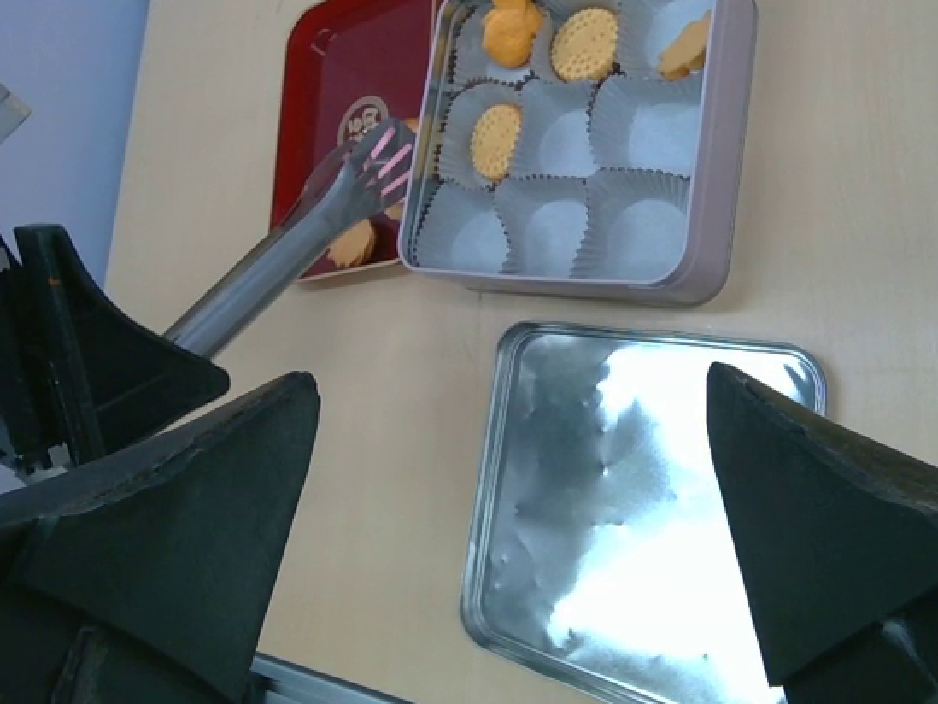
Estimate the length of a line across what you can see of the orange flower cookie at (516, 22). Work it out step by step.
Actual span ≈ 3.7 cm
Edge pixels: (483, 21), (540, 24)
Span in pixels = √((540 − 483)² + (24 − 21)²) = 57 px
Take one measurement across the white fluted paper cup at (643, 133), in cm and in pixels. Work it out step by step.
Actual span ≈ 4.7 cm
Edge pixels: (640, 168), (650, 81)
Span in pixels = √((650 − 640)² + (168 − 81)²) = 88 px
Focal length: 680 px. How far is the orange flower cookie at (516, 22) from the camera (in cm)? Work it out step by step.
Depth = focal length × actual span ÷ span in pixels = 680 × 3.7 ÷ 57 = 44.1 cm
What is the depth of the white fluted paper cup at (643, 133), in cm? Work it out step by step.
Depth = focal length × actual span ÷ span in pixels = 680 × 4.7 ÷ 88 = 36.3 cm
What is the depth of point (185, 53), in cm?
71.1
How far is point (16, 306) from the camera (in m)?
0.265
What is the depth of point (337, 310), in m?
0.505
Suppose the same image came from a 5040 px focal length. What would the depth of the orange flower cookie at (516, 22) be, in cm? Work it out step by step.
Depth = focal length × actual span ÷ span in pixels = 5040 × 3.7 ÷ 57 = 327.2 cm
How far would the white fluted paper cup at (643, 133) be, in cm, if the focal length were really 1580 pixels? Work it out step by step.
Depth = focal length × actual span ÷ span in pixels = 1580 × 4.7 ÷ 88 = 84.4 cm
